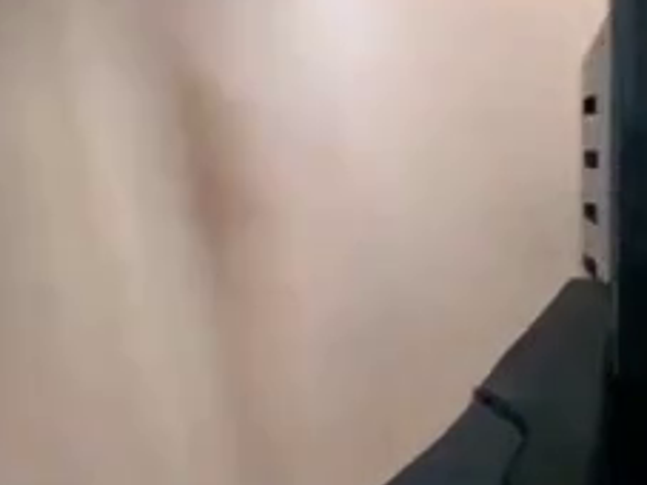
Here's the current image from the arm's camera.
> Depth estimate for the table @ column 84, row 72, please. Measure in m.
0.190 m
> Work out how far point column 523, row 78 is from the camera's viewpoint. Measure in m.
0.184 m
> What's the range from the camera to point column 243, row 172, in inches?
7.4 in
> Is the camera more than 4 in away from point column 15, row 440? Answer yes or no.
Yes
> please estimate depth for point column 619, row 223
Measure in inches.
3.5 in
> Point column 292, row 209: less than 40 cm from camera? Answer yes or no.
Yes
